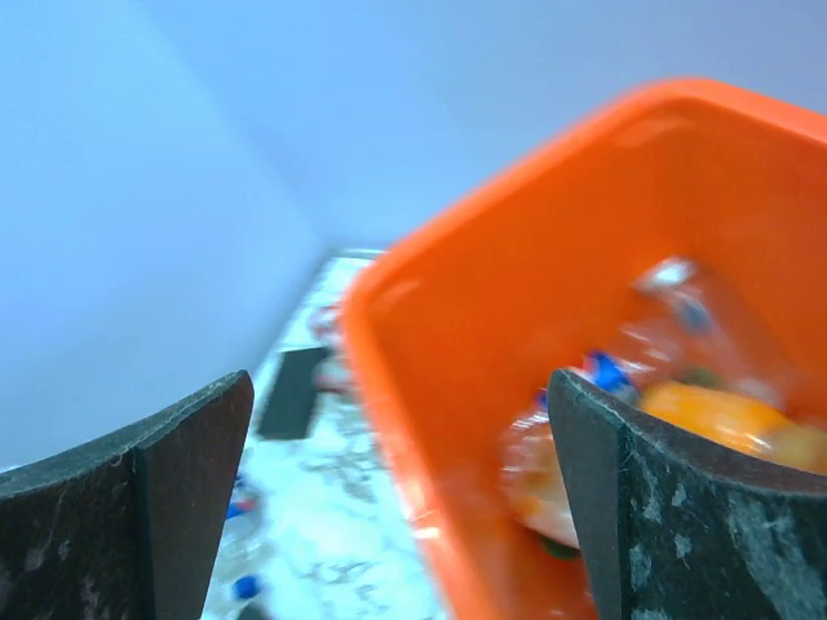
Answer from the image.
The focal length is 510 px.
the orange bin seen at x=702, y=171 offset from the gripper tips along pointing direction	229 mm.
the orange bin seen at x=702, y=171 side relative to gripper (left/right)	Right.
